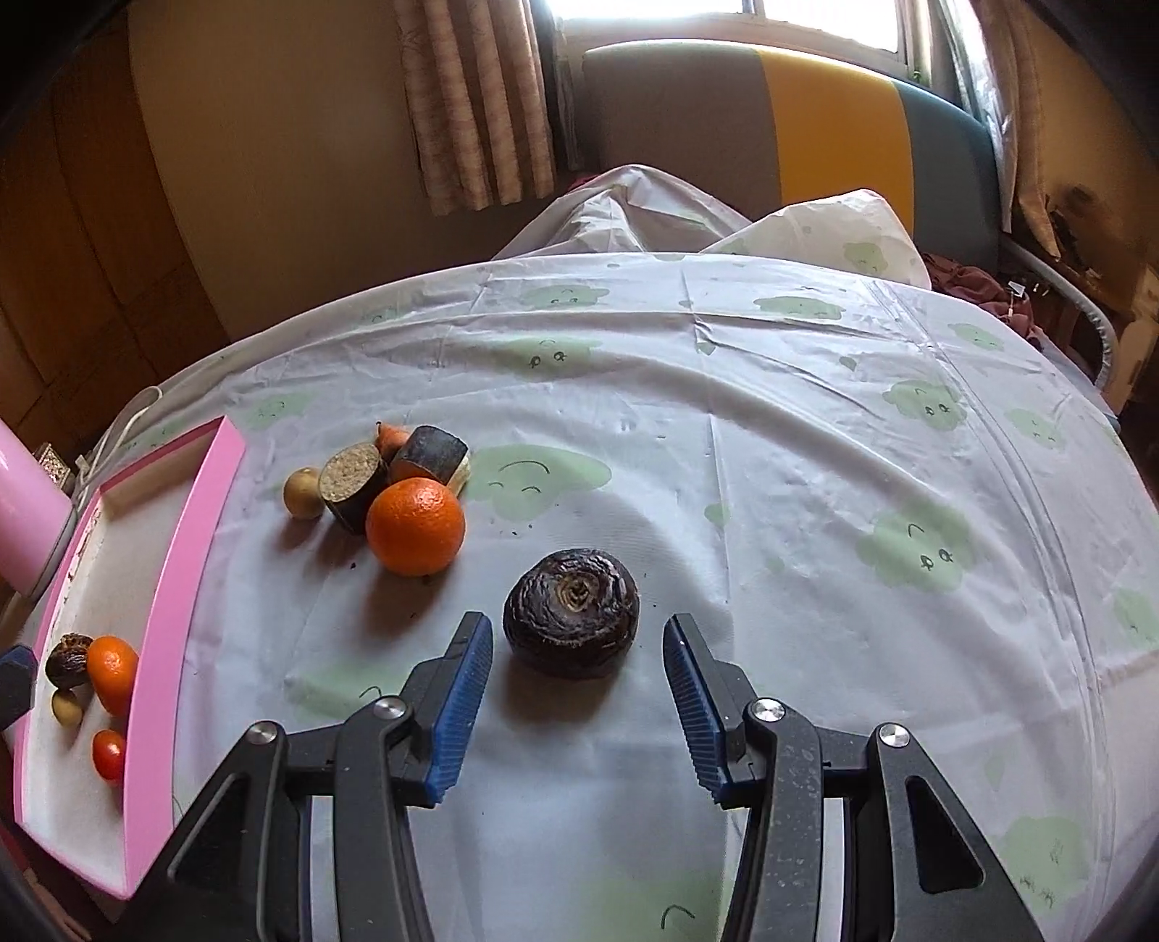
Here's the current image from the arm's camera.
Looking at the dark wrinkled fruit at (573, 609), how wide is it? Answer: 41 millimetres
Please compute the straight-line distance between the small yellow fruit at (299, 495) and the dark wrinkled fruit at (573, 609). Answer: 154 millimetres
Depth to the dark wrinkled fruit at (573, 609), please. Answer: 132 millimetres
